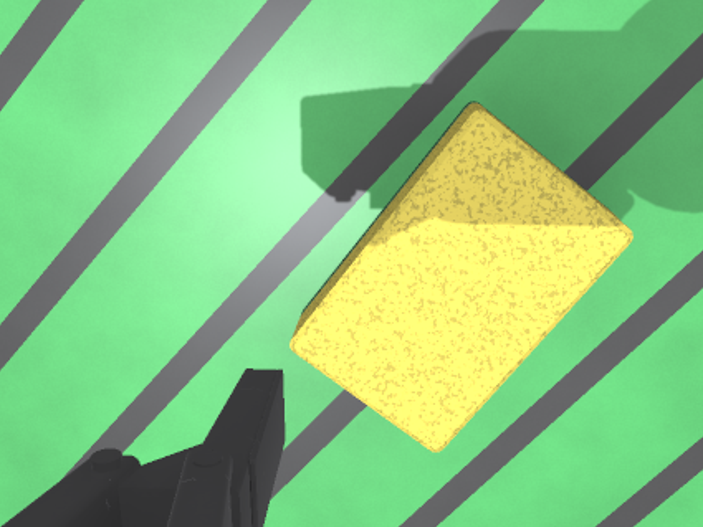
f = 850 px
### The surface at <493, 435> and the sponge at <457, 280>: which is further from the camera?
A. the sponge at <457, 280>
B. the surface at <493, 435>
B

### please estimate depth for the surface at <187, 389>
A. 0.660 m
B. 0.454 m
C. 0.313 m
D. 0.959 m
C

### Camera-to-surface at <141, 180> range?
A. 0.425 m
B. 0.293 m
B

